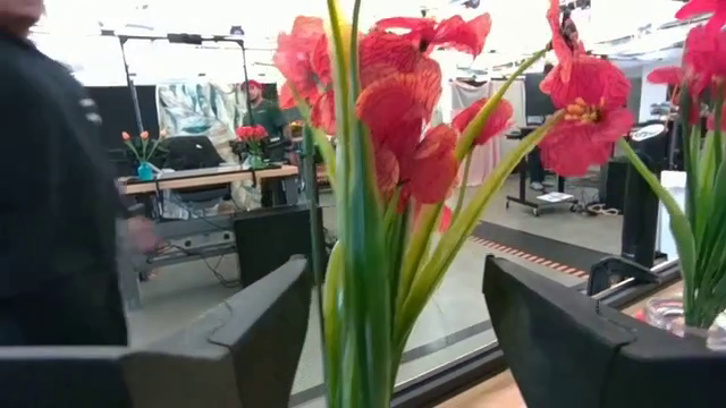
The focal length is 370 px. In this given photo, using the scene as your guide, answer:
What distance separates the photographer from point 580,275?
2.533 m

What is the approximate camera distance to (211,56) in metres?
4.172

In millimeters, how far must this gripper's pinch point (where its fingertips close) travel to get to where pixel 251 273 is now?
2531

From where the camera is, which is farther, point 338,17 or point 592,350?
point 338,17

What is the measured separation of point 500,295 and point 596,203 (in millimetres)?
4524

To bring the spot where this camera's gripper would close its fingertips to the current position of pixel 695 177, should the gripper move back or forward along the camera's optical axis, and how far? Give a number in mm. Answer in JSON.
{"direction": "forward", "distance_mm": 61}

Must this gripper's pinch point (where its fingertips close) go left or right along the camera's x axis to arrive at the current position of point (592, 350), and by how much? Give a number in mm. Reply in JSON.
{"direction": "right", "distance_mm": 29}

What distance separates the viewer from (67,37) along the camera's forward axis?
12.200ft

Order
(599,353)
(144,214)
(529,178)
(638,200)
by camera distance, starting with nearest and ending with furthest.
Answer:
(599,353)
(638,200)
(144,214)
(529,178)

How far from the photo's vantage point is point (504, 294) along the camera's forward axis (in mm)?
93

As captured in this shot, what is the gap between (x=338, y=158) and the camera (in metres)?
0.104

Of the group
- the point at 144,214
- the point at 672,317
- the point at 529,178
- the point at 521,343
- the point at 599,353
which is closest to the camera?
the point at 599,353

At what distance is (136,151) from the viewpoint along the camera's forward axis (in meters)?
2.587

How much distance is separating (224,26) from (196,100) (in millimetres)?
905

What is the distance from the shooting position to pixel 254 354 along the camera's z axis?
0.065 meters

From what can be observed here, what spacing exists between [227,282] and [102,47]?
3033 millimetres

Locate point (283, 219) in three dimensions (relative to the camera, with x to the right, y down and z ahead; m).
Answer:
(-0.566, 0.081, 2.509)

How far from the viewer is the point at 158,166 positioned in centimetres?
292.2

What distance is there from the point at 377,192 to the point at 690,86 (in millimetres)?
158

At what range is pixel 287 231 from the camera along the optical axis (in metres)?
2.536

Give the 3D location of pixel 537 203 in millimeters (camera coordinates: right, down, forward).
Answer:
(1875, -44, 4014)

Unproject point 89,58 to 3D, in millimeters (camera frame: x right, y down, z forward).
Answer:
(-2914, -1569, 3821)

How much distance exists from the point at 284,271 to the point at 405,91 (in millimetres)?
57

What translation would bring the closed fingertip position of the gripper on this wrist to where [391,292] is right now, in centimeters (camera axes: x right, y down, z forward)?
(-0.3, 0.6, -0.3)

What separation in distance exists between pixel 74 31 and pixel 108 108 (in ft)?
2.583

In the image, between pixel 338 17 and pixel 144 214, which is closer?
pixel 338 17
